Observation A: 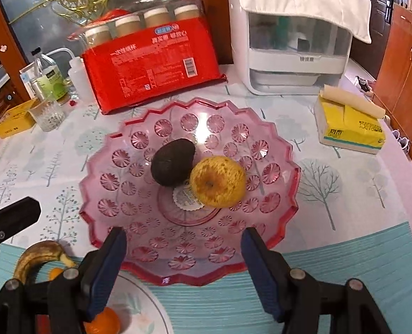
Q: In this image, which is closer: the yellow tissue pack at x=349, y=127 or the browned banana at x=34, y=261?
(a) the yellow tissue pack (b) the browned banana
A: (b) the browned banana
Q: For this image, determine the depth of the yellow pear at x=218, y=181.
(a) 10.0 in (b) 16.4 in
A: (a) 10.0 in
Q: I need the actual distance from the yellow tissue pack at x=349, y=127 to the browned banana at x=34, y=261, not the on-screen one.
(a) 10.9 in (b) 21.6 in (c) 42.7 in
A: (b) 21.6 in
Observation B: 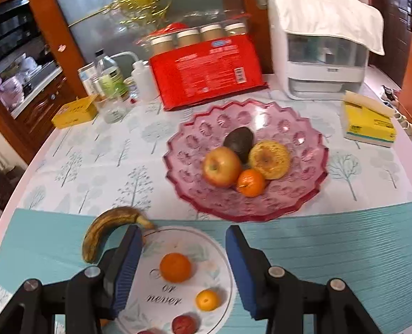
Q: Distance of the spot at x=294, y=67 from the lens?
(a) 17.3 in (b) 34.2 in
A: (a) 17.3 in
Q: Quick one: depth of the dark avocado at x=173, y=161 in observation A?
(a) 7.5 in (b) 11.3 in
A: (b) 11.3 in
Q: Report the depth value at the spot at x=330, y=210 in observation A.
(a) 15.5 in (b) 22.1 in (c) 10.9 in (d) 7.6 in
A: (c) 10.9 in
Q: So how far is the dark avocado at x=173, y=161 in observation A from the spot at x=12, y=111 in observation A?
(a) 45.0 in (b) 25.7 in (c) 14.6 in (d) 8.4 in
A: (b) 25.7 in
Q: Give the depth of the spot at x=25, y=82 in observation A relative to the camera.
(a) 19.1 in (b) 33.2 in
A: (a) 19.1 in
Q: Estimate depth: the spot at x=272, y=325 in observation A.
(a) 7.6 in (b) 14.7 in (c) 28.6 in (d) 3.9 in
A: (a) 7.6 in
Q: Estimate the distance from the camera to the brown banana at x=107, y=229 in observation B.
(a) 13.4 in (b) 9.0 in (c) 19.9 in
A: (a) 13.4 in
